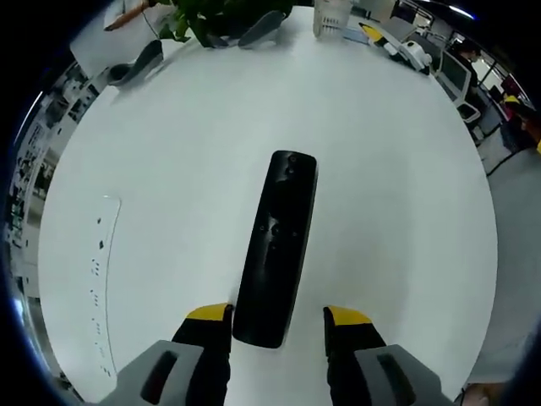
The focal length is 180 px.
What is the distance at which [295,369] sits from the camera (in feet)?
0.35

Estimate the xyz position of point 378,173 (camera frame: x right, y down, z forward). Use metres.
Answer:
(0.093, -0.042, 0.149)

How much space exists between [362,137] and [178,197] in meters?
0.19

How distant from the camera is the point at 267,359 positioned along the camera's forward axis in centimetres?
10.9

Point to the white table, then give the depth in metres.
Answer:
(398, 194), 0.143 metres

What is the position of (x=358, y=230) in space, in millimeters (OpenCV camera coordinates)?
(64, 10, 135)

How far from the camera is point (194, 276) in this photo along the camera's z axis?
0.415 feet

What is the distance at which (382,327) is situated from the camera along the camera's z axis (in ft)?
0.37

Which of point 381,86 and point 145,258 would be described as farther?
point 381,86

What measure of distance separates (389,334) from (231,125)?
254mm

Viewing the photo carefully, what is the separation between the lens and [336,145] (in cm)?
15.6

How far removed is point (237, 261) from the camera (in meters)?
0.13

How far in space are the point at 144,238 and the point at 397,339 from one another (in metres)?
0.26

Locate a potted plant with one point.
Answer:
(221,14)

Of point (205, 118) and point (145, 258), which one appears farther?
point (205, 118)

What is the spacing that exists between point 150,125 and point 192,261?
0.20 meters

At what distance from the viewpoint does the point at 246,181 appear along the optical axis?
0.480 feet

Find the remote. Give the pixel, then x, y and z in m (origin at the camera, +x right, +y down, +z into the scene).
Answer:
(277, 244), at (-0.002, 0.018, 0.121)

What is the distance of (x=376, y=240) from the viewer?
0.436 ft

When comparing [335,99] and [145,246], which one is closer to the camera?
[145,246]

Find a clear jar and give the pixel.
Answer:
(330, 17)
